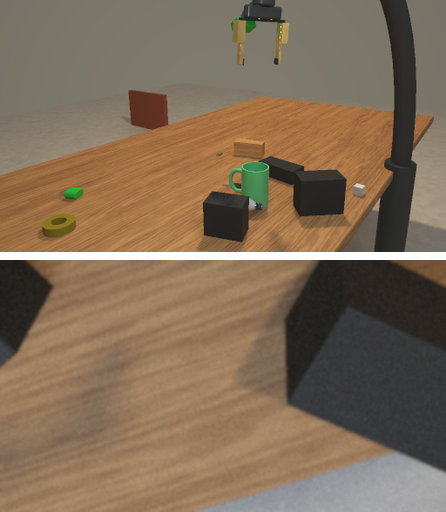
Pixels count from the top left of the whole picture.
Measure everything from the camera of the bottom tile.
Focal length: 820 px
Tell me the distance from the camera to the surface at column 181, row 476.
20.9 inches
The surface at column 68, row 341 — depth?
19.0 inches
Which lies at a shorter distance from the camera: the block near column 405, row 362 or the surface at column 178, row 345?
The block near column 405, row 362
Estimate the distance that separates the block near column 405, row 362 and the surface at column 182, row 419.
6.8 inches
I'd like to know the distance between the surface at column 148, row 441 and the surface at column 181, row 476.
1.3 inches
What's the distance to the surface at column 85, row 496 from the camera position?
21.4 inches
